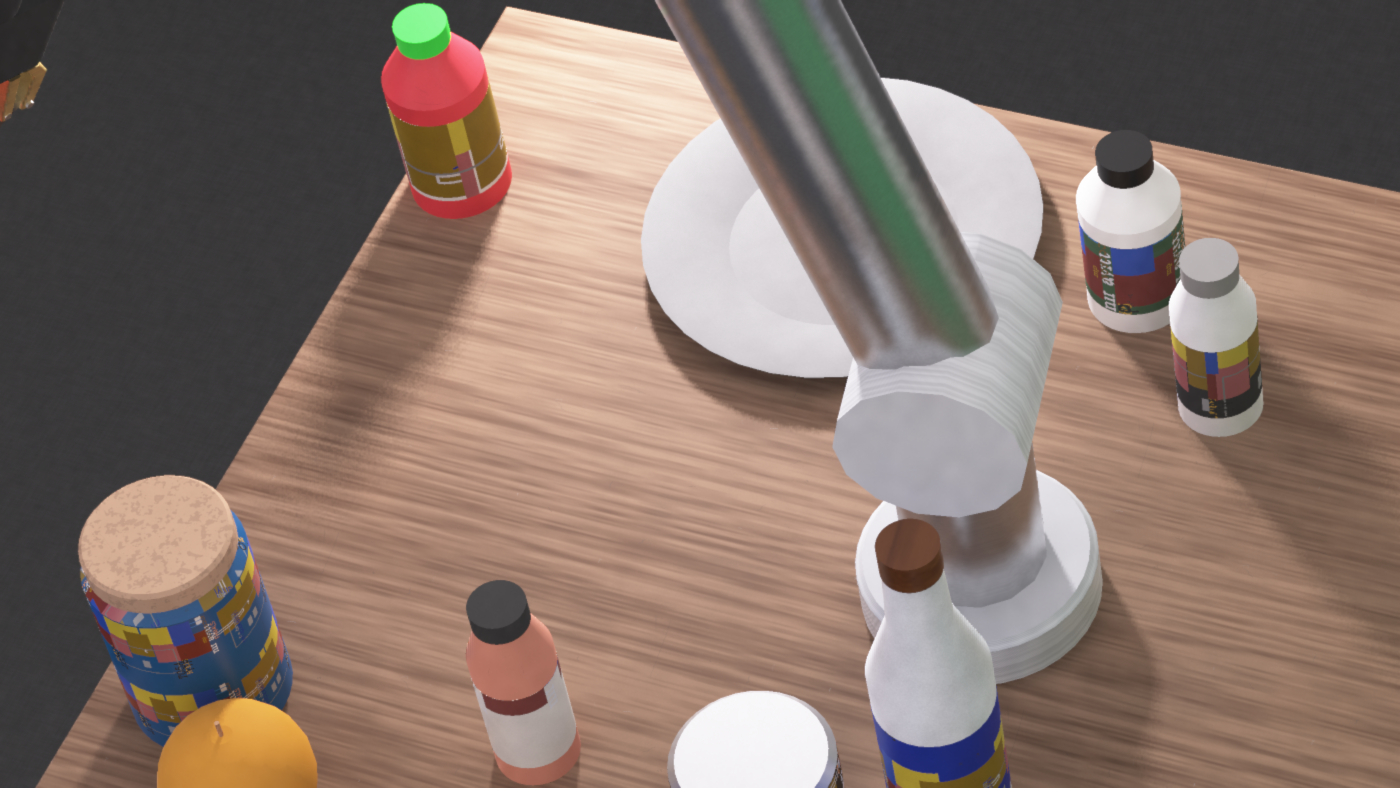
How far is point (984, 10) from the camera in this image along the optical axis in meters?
3.890

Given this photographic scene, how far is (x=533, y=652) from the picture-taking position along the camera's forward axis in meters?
2.202

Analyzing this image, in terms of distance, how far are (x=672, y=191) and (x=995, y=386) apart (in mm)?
424

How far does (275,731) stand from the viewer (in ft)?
7.315

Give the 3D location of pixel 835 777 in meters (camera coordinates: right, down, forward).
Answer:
(0.067, 0.189, 2.212)

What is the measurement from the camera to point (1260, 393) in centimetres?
234.7

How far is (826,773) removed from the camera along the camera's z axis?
220.6cm

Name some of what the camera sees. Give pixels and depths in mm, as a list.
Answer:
- bottle (444,117): 2469 mm

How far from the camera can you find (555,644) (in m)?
2.325

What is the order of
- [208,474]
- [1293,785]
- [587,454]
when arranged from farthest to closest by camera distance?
[208,474]
[587,454]
[1293,785]

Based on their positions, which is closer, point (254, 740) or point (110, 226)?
point (254, 740)

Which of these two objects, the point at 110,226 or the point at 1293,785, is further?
the point at 110,226

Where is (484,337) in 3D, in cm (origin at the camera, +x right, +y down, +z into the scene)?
(-11.9, -3.1, 247.0)

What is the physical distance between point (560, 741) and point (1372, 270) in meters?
0.519

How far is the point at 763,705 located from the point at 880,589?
0.295ft

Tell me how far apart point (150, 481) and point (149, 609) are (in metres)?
0.075

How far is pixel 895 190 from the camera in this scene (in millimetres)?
2055

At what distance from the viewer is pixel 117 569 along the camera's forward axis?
222.4 centimetres
